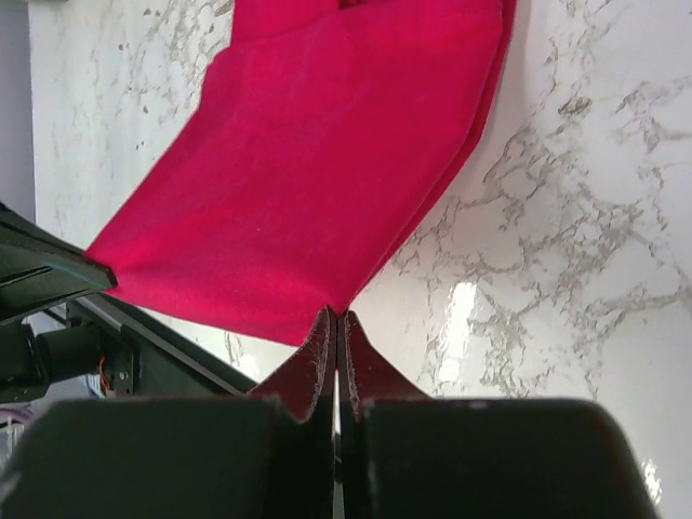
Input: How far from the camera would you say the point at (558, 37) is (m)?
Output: 0.194
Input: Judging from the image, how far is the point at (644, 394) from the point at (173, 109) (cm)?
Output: 41.5
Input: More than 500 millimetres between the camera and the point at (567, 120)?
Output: No
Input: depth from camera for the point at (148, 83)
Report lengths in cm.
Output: 42.1
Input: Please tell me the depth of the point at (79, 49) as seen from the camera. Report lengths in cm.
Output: 51.3
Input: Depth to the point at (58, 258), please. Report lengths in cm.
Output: 25.6
